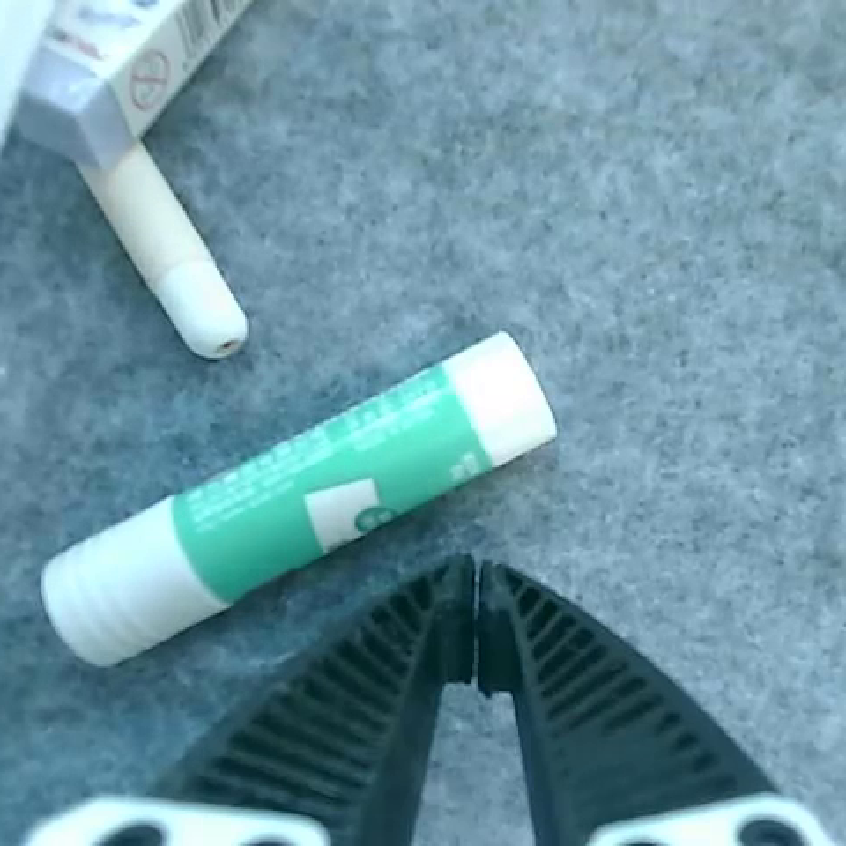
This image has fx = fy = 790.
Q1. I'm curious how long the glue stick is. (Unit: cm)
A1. 8.1

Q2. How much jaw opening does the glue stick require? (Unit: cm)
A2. 1.9

